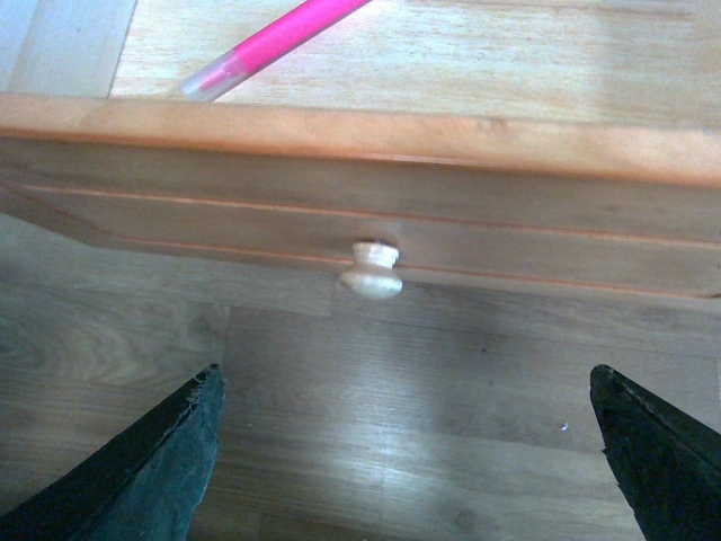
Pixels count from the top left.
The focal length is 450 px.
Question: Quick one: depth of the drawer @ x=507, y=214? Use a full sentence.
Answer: Looking through the camera, the drawer @ x=507, y=214 is about 13.1 centimetres away.

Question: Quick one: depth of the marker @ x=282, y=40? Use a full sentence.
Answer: Looking through the camera, the marker @ x=282, y=40 is about 24.0 centimetres away.

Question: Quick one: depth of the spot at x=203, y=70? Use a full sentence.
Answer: Looking through the camera, the spot at x=203, y=70 is about 23.6 centimetres away.

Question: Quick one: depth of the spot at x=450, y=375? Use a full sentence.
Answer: Looking through the camera, the spot at x=450, y=375 is about 49.7 centimetres away.

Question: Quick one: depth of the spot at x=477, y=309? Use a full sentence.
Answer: Looking through the camera, the spot at x=477, y=309 is about 50.8 centimetres away.

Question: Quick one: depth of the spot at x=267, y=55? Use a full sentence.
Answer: Looking through the camera, the spot at x=267, y=55 is about 24.1 centimetres away.

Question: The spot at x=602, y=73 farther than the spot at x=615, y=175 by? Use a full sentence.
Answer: Along the optical axis, the spot at x=602, y=73 is offset behind the spot at x=615, y=175 by 11.8 centimetres.

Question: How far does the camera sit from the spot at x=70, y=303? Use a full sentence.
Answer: The spot at x=70, y=303 is at a depth of 56.1 centimetres.

